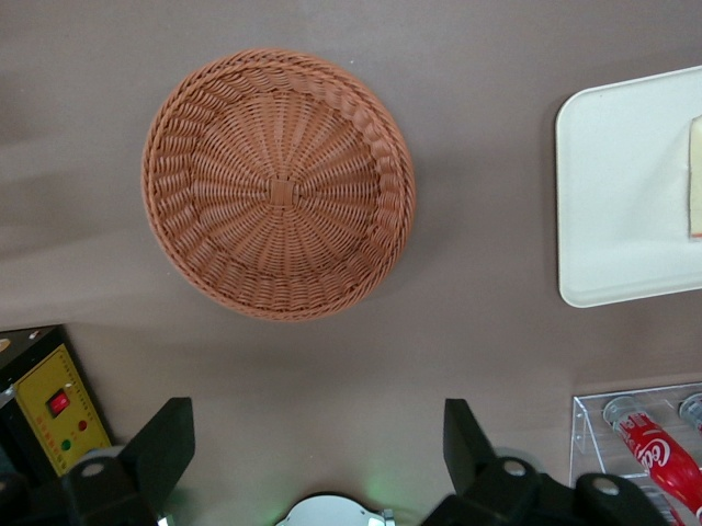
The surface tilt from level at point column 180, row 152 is 57°.
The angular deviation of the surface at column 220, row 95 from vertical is 30°.
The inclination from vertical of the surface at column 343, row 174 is 89°.
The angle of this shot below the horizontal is 68°.
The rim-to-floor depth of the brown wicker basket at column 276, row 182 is 4.9 cm.
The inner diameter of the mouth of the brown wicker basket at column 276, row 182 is 27.2 cm.
